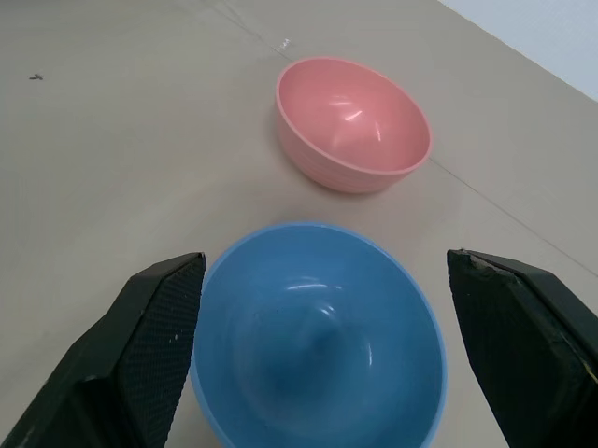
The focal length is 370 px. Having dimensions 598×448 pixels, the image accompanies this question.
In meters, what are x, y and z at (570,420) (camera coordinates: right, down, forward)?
(0.044, 0.032, 0.059)

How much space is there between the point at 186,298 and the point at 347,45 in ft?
1.492

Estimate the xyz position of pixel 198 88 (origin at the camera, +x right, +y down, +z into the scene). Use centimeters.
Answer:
(-8.7, -12.3, 33.4)

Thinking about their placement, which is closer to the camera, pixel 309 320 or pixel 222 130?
pixel 309 320

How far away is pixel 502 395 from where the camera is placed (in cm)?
7.3

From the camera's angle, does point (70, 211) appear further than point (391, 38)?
No

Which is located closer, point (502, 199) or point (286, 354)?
point (286, 354)

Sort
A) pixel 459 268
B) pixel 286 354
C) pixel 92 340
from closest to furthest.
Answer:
pixel 92 340 → pixel 459 268 → pixel 286 354

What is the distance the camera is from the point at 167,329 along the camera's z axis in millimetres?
74

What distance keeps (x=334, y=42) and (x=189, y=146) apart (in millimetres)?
269

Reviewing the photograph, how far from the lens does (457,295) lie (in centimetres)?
9.4

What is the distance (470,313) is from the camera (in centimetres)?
8.7

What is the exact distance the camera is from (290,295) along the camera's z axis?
223 millimetres

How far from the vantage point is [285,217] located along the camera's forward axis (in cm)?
27.7

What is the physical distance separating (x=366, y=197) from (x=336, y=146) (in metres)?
0.054

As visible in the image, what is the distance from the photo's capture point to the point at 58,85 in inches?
11.35

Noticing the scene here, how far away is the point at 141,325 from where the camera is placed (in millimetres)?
64

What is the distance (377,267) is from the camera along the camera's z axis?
8.15 inches

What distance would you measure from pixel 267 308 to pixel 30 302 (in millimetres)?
129

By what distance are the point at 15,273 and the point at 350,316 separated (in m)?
0.193

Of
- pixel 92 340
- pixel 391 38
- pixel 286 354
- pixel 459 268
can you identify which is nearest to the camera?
pixel 92 340

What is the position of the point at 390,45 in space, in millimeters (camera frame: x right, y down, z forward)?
(128, -239, 489)

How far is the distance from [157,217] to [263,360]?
0.120 m
